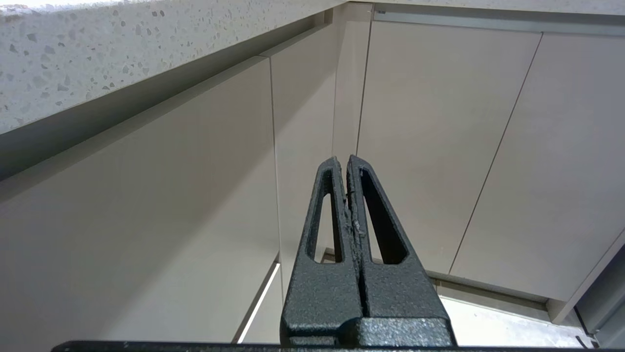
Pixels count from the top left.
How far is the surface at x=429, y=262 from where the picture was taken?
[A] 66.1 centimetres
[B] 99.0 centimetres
B
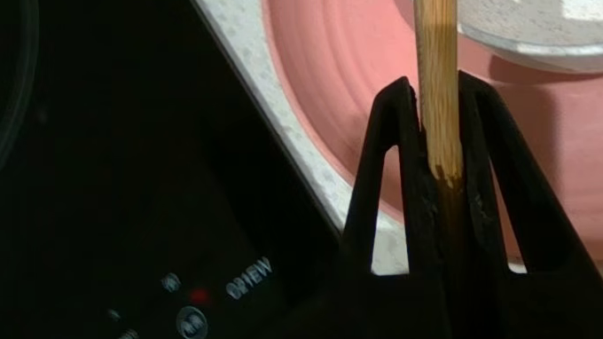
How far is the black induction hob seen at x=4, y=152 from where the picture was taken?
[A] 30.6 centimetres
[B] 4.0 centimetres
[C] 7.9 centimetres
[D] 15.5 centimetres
A
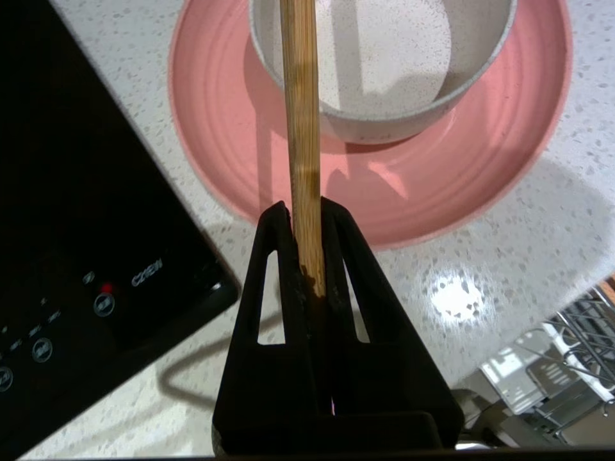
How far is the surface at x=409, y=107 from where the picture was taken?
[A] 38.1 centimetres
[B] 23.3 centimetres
B
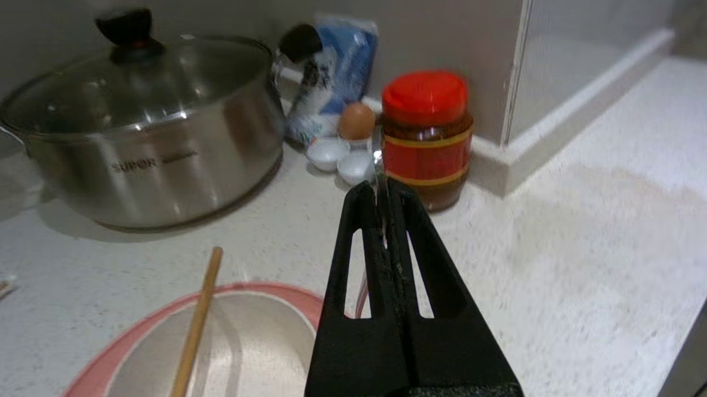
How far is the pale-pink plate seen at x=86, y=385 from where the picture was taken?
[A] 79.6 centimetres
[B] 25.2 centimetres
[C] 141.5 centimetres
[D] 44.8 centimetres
B
